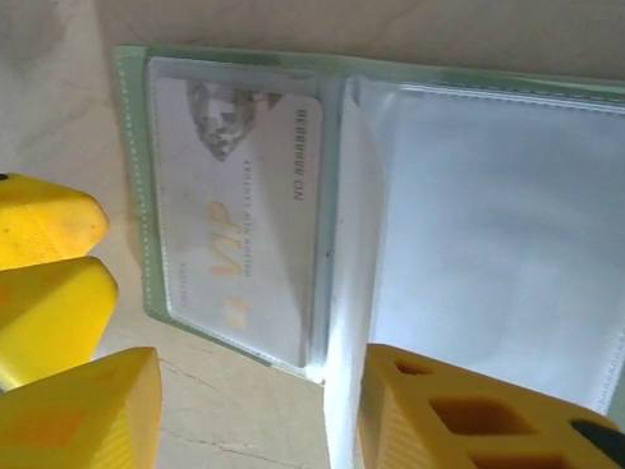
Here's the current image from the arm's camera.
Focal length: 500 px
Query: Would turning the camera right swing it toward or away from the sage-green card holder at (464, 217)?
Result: toward
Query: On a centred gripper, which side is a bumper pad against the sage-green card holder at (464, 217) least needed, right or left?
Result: left
